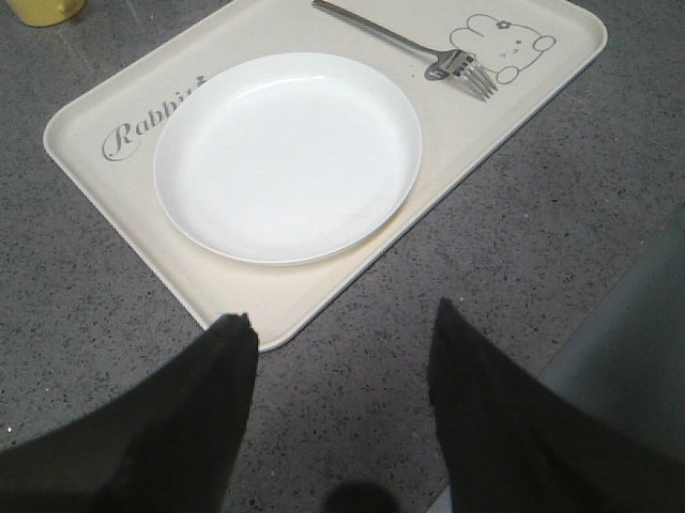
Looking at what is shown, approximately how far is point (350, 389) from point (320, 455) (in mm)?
37

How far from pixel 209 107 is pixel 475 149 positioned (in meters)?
0.20

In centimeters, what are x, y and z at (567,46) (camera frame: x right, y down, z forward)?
(17.5, -14.5, 41.2)

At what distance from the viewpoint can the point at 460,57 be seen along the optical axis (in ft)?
1.35

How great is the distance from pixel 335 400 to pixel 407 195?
0.13 meters

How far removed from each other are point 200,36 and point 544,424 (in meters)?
0.45

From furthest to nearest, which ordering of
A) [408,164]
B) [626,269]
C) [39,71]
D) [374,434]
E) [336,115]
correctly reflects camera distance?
[39,71], [336,115], [408,164], [626,269], [374,434]

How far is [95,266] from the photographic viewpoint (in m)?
0.35

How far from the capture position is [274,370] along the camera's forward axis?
29.9cm

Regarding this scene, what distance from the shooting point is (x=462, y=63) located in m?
0.41

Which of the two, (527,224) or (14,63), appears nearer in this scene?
(527,224)

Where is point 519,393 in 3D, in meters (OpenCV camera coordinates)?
(0.028, 0.026, 0.085)

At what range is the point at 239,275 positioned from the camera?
13.08 inches

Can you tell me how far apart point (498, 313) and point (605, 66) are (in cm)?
22.3

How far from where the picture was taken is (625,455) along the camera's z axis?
69mm

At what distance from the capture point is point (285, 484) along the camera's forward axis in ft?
0.88

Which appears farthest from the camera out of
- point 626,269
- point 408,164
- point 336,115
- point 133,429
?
point 336,115

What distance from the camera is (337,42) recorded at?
0.44 meters

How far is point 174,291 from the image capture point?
31.9cm

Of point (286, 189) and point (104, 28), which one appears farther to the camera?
point (104, 28)

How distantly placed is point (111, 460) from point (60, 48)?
1.648 ft

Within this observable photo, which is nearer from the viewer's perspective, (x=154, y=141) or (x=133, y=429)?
(x=133, y=429)

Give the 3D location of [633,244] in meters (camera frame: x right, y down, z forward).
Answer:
(0.176, 0.007, 0.321)
